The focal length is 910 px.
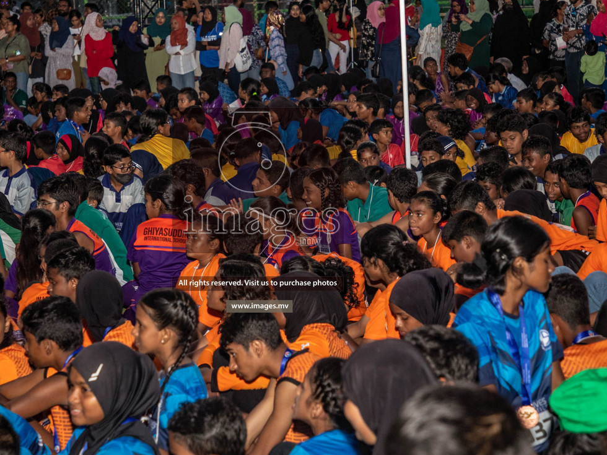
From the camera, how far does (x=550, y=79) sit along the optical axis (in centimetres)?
1122

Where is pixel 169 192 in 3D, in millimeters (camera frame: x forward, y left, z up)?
(5789, 857, 225)

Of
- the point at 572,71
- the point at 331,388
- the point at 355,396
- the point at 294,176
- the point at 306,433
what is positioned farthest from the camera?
the point at 572,71

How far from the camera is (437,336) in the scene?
2.95m

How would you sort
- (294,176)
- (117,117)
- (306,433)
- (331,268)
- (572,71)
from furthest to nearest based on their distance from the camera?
(572,71)
(117,117)
(294,176)
(331,268)
(306,433)

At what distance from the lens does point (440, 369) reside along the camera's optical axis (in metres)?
2.86

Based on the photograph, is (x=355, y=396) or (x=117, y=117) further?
(x=117, y=117)

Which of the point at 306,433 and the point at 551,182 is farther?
the point at 551,182

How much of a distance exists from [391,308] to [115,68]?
12210 millimetres

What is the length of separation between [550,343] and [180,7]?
14.1 m

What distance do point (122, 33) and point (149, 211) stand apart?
32.5 ft

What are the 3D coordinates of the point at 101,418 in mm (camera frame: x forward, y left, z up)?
(3253, 723, -687)

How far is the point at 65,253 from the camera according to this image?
4882mm

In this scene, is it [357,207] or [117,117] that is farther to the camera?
[117,117]

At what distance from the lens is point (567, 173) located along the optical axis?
6188mm

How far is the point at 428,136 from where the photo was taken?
7.88 metres

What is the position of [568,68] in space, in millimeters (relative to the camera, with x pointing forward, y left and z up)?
(13711, -3935, 2365)

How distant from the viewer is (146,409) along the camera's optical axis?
342 centimetres

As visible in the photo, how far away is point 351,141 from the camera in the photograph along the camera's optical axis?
8.33 meters

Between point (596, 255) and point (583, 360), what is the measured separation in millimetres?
1466

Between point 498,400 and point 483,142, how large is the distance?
7.72m

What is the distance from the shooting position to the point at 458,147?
26.9 ft

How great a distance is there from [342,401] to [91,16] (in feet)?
41.9
